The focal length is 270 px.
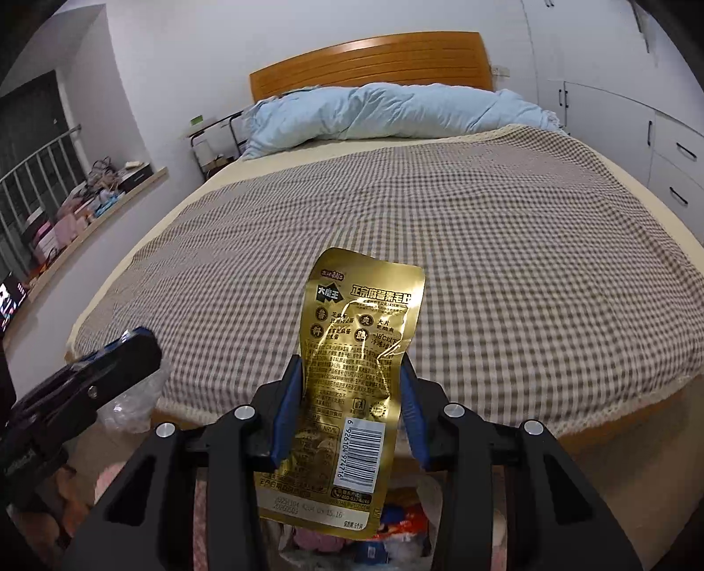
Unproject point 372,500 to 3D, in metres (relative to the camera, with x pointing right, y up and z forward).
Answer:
(0.008, -0.085, 0.083)

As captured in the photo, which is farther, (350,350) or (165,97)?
(165,97)

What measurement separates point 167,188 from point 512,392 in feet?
7.074

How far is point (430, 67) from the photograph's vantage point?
1.379 metres

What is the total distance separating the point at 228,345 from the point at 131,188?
1764 mm

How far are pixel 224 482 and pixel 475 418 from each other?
73 millimetres

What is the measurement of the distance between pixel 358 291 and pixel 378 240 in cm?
28.8

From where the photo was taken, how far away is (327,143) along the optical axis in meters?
1.103

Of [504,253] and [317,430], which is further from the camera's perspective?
[504,253]

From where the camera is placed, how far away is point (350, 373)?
0.112 m

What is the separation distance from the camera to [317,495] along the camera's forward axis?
84 mm

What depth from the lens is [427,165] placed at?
61.7 cm

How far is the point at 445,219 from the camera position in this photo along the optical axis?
41.6 cm

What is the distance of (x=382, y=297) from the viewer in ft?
0.418

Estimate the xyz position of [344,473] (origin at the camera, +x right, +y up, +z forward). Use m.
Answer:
(-0.003, -0.074, 0.089)

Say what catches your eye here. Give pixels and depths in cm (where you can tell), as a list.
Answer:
- gold foil snack packet [356, 387]: 10.9 cm
- cluttered window ledge [78, 206]

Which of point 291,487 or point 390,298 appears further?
point 390,298

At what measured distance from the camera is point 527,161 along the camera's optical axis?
551mm
